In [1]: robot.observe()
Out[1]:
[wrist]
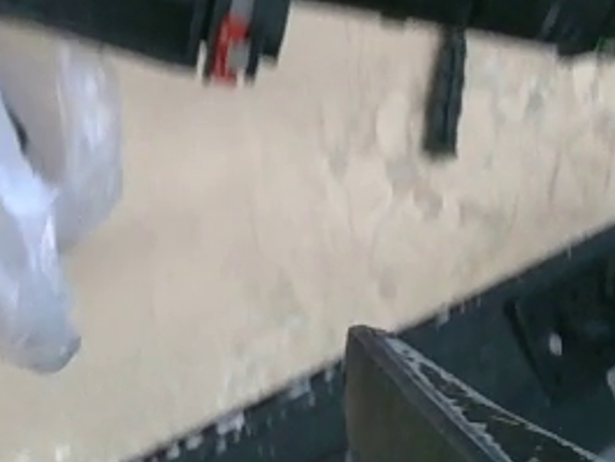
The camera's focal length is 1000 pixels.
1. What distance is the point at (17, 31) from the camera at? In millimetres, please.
About 344 mm.
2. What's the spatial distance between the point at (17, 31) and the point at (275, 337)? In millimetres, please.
About 277 mm.
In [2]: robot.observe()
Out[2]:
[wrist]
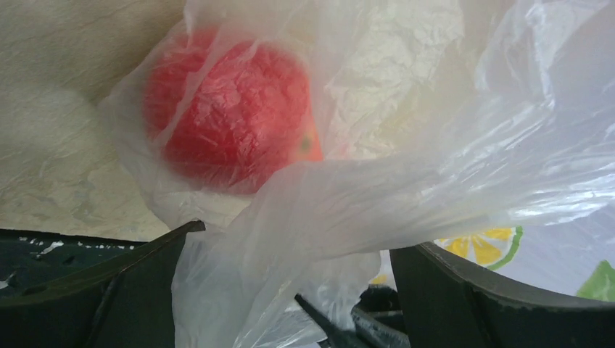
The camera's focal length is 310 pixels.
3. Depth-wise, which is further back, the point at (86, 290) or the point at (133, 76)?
The point at (133, 76).
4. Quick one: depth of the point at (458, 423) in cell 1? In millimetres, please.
About 106 mm.
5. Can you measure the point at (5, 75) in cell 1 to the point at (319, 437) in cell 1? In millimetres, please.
About 296 mm.
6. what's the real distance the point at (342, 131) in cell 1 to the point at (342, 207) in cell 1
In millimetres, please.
About 48 mm.
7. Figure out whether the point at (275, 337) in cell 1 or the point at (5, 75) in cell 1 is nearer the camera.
The point at (5, 75) in cell 1.
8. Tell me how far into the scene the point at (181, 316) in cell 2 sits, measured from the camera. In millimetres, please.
About 121 mm.
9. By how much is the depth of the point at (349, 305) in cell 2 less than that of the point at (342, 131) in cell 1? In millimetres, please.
473 mm.
